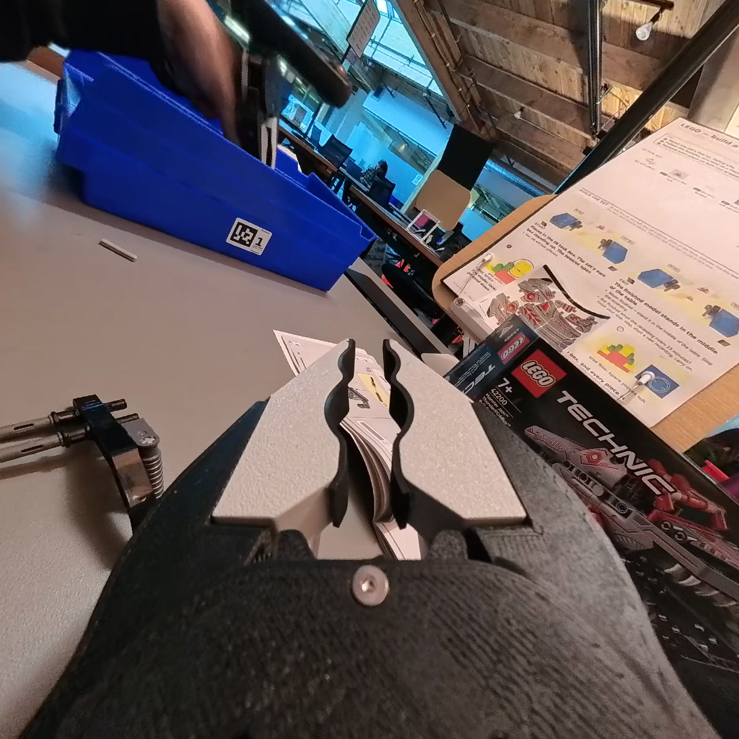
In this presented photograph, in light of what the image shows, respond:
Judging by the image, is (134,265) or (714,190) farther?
(714,190)

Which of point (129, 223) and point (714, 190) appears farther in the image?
point (714, 190)

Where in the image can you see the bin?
(192,188)

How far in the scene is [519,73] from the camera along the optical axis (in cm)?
485.1

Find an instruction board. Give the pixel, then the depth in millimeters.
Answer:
[619, 259], 380 millimeters

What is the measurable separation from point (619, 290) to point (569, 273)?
57 millimetres

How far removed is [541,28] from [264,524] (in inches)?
237.96

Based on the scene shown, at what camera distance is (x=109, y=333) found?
0.582ft

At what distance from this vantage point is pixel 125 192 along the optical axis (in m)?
0.253

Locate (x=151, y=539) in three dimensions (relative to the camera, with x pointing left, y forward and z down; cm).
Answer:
(4.2, 5.9, 3.3)

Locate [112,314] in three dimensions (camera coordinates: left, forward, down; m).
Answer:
(0.156, 0.189, -0.033)

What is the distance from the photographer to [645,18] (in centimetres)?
293.8

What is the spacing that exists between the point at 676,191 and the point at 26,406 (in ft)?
2.132

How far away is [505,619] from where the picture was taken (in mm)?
46

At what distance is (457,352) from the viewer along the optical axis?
5.849 ft

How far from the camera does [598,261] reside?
38.6 cm

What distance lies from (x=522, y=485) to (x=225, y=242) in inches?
13.82

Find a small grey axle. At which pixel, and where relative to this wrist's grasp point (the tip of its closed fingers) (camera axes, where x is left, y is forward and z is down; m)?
(118, 249), offset (0.187, 0.079, -0.075)

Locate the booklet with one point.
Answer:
[368,400]

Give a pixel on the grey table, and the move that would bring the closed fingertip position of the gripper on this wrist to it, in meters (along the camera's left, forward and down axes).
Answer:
(160, 340), offset (0.133, 0.044, -0.004)

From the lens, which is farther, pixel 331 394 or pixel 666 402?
pixel 666 402

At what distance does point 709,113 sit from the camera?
2.462 meters

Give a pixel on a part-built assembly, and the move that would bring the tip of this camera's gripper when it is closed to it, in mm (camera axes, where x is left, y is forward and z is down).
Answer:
(104, 432), offset (101, -35, 38)
